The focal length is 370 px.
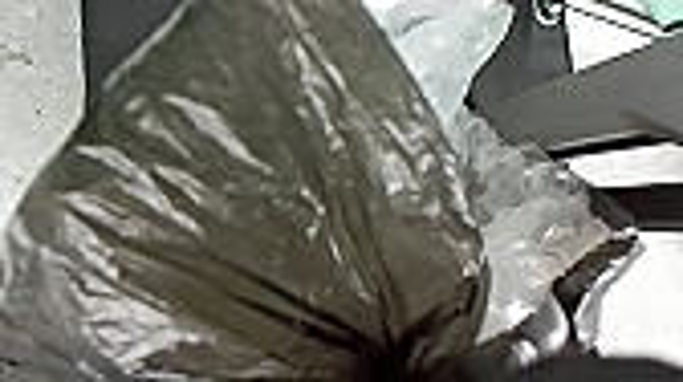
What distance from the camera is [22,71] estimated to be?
563 millimetres

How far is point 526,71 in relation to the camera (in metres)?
0.535

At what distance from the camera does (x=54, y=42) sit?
56.9cm

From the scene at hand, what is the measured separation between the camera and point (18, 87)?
56.5 centimetres

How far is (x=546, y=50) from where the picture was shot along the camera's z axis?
0.545m

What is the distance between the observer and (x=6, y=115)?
1.840 feet

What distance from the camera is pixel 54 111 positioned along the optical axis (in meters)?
0.595
